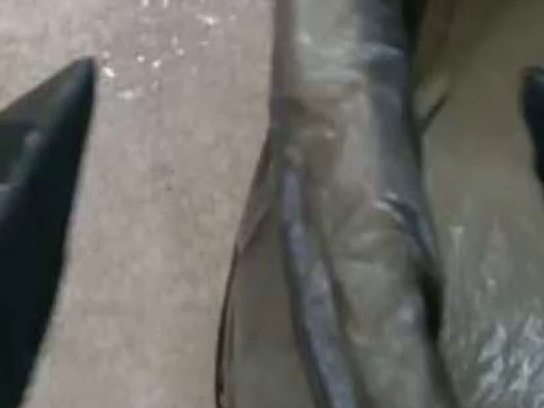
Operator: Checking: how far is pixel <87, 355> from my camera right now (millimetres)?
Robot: ~285 millimetres
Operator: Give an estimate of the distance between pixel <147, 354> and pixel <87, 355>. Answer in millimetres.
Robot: ~26 millimetres
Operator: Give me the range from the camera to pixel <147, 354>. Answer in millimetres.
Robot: ~289 millimetres
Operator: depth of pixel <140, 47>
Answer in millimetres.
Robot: ~331 millimetres
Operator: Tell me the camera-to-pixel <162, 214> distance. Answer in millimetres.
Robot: ~308 millimetres
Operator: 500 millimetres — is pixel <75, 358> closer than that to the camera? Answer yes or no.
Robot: yes
